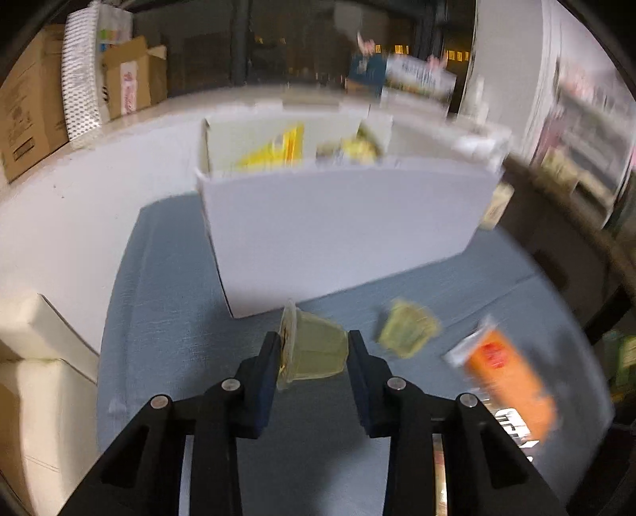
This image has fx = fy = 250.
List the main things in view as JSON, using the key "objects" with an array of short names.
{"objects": ["black gripper jaws", "translucent cups", "white box", "yellow packet", "orange packet", "blue-grey table surface", "cardboard boxes", "cream-coloured seat"]}
closer one? the jelly cup seen at (314, 349) / the white box seen at (338, 222)
the jelly cup
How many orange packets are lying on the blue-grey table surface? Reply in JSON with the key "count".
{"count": 1}
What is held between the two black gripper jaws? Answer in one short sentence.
It is a small translucent plastic cup with pale yellow-green contents, like a jelly cup.
